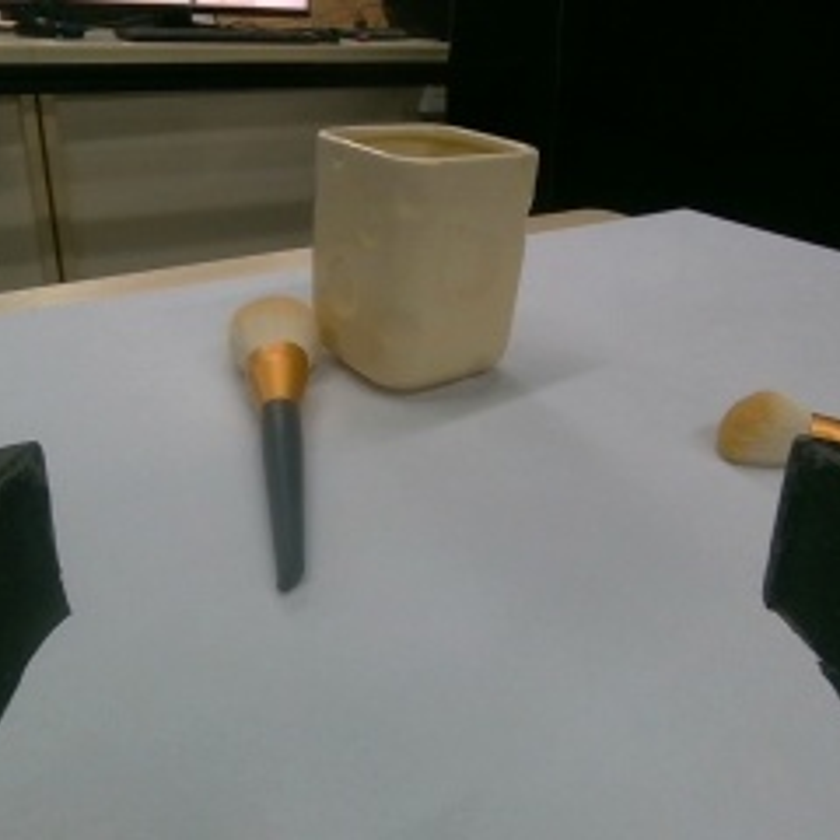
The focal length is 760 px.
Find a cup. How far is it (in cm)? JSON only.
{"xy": [421, 183], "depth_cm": 30.4}
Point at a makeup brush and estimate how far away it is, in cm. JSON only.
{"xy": [764, 418], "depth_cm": 30.7}
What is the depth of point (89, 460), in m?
0.299
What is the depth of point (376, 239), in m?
0.323
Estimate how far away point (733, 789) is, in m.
0.183
